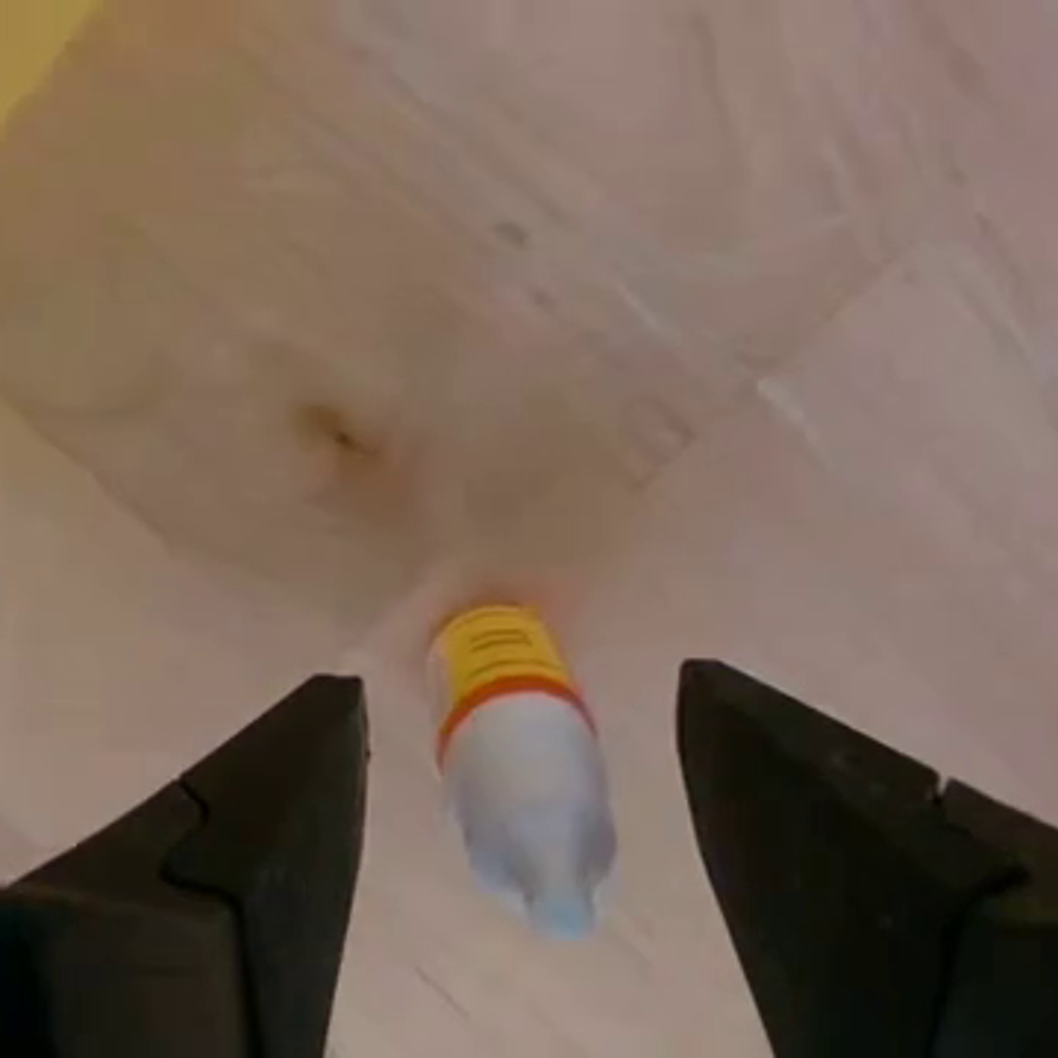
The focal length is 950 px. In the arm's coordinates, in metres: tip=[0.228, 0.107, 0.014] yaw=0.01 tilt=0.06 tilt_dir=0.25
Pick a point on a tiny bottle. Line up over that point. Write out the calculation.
Tiny bottle: at (518, 739)
Spot straight below the gripper: (527, 694)
Offset right in the image ≈ -0.002 m
Offset up in the image ≈ -0.001 m
Image right, in the arm's axes = (cos(yaw), sin(yaw)) = (cos(0.01), sin(0.01)) = (1.000, 0.010)
Image up, in the arm's axes = (-sin(yaw), cos(yaw)) = (-0.010, 1.000)
Move = offset right × image right + offset up × image up = -0.002 × (1.000, 0.010) + (-0.001) × (-0.010, 1.000) = (-0.002, -0.001) m
Target = tip + move = (0.228, 0.107) + (-0.002, -0.001) = (0.226, 0.106) m
Length of the move = √((-0.002)² + (-0.001)²) = 0.002 m
Lined up to begin with (within 0.02 m)? 0.002 < 0.02, so yes
